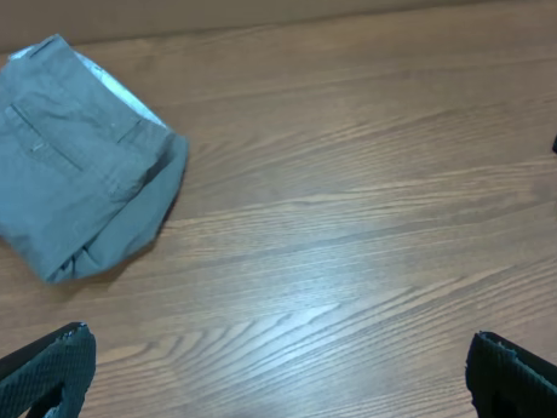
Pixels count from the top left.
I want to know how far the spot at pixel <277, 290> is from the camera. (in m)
0.533
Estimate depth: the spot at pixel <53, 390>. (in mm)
81
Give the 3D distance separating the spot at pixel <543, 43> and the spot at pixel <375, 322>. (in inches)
26.3
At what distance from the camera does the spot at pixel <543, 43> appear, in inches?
30.1
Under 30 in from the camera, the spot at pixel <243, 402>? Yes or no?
Yes.
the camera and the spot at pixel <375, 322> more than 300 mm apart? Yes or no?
Yes.
